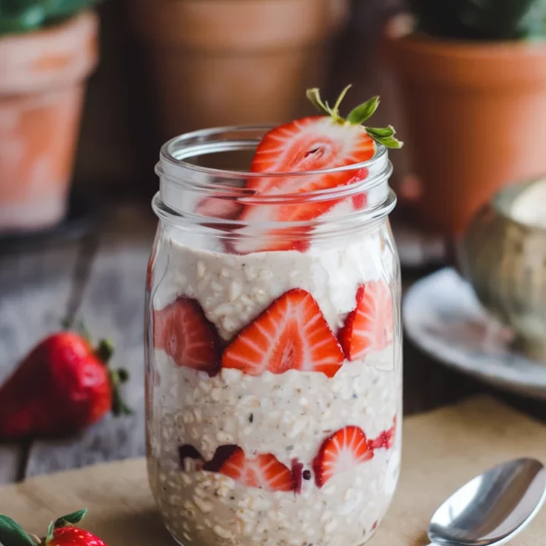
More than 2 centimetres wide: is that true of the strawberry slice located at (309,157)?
yep
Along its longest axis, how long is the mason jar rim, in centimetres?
6.5
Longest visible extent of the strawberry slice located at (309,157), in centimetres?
5.4
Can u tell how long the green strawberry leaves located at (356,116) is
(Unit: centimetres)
2.9
